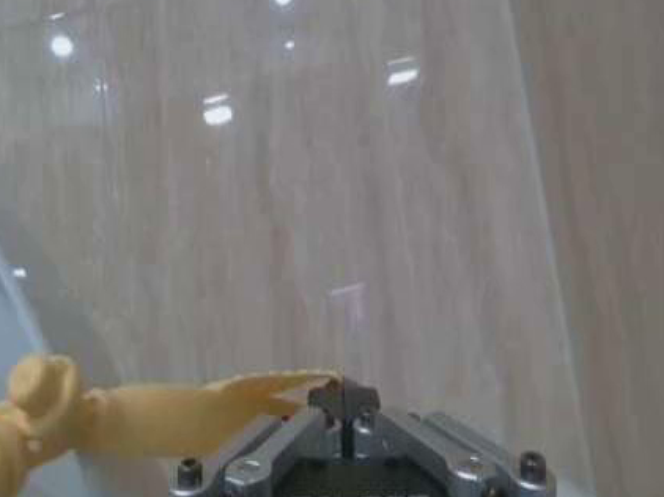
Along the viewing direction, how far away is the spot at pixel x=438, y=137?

57.6 centimetres

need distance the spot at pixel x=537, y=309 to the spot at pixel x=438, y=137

17.6 centimetres

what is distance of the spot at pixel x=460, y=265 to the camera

55.3 centimetres

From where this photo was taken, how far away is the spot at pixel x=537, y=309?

54.1 centimetres

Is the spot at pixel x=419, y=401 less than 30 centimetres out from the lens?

no

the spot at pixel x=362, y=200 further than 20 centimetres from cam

yes

